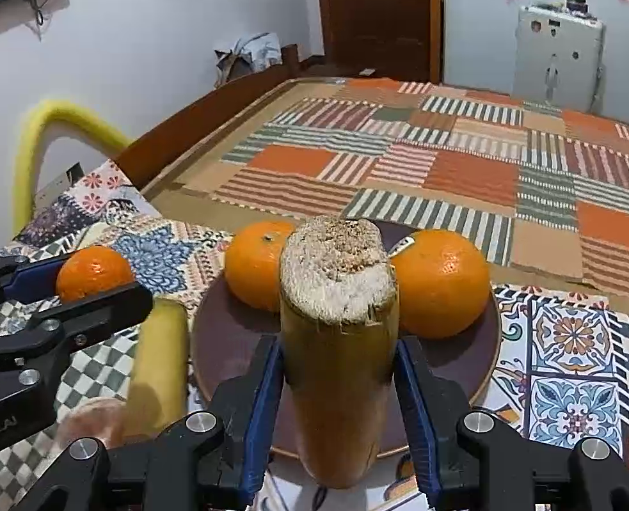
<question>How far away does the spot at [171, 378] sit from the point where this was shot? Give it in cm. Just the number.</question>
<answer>21.8</answer>
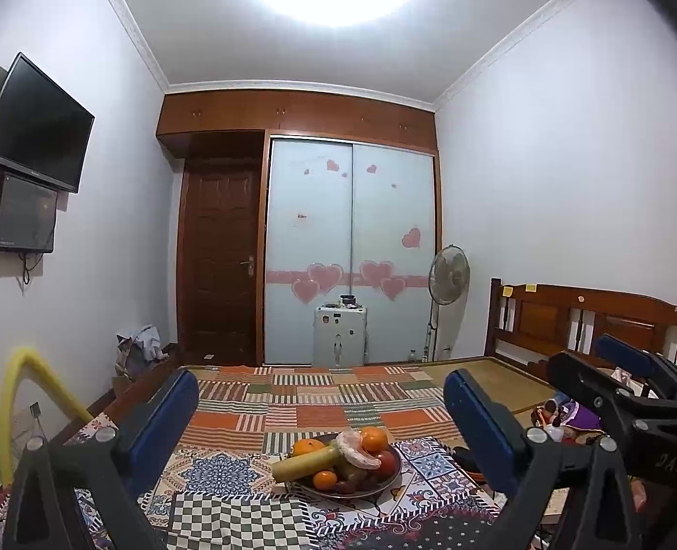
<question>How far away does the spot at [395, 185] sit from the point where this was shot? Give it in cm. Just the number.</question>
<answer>247.3</answer>
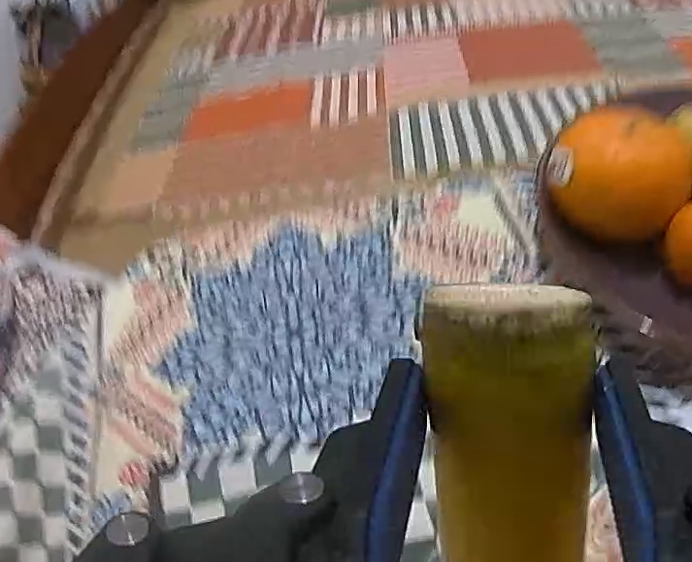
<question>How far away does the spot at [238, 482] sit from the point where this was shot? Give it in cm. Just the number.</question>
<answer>21.5</answer>
